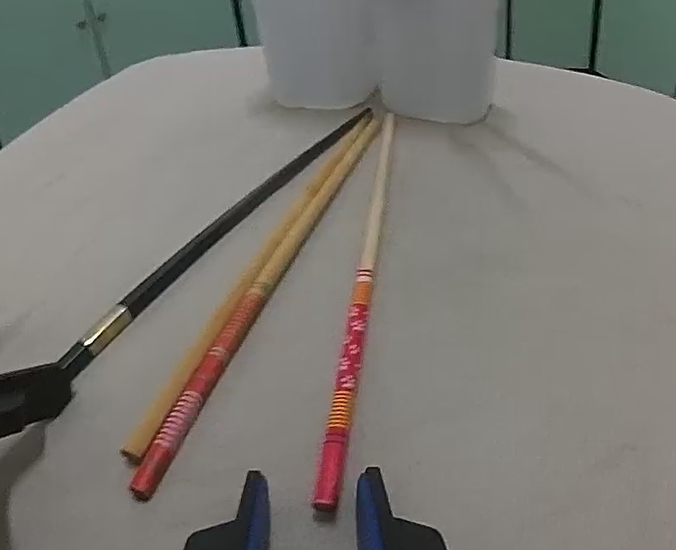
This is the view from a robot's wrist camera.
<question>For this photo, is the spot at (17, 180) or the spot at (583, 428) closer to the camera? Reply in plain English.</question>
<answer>Looks like the spot at (583, 428).</answer>
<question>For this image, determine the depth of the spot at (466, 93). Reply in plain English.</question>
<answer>I'd estimate 27.0 centimeters.</answer>
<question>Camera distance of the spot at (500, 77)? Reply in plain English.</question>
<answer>Around 35.5 centimeters.</answer>
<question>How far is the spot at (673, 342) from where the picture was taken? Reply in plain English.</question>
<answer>It's 14.5 centimeters away.</answer>
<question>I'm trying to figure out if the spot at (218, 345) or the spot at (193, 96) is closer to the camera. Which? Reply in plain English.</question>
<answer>The spot at (218, 345) is closer to the camera.</answer>
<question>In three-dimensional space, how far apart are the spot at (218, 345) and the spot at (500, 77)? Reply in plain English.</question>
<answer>It comes to 30.7 centimeters.</answer>
